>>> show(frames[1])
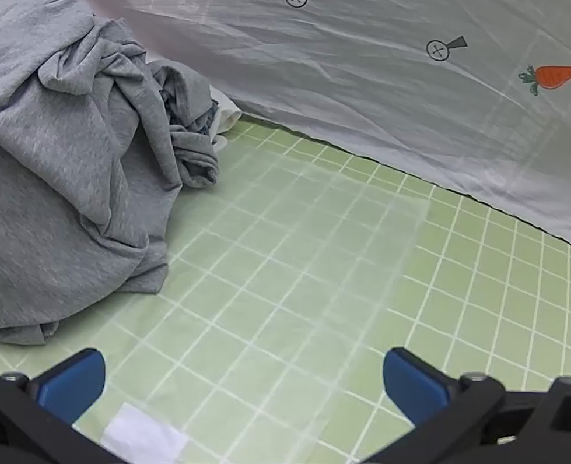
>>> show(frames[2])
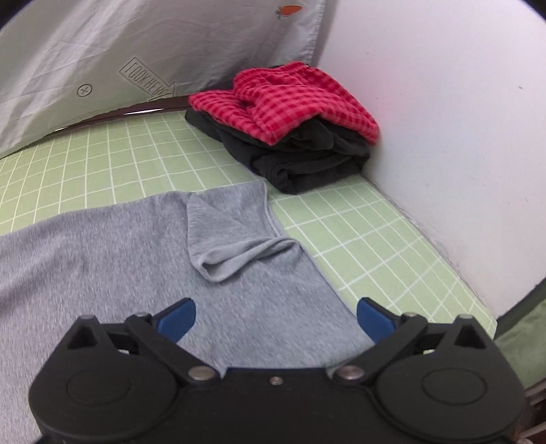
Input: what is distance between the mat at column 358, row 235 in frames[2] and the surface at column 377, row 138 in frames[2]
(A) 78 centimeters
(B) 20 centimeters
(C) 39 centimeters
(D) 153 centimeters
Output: B
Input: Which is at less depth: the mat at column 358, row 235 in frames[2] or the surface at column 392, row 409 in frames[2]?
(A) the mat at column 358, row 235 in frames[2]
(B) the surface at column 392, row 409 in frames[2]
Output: B
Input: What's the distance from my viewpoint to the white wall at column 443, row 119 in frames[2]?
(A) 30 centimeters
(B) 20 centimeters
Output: A
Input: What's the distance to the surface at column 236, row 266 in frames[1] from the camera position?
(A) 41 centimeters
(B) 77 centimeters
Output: A
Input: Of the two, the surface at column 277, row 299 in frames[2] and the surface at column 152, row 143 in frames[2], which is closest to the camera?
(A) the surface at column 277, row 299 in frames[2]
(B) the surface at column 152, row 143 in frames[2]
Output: A
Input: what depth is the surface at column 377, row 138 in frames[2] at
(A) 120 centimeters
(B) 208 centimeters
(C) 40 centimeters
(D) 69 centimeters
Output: C
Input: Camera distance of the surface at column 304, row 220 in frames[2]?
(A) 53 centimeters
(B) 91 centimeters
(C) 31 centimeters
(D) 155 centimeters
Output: C
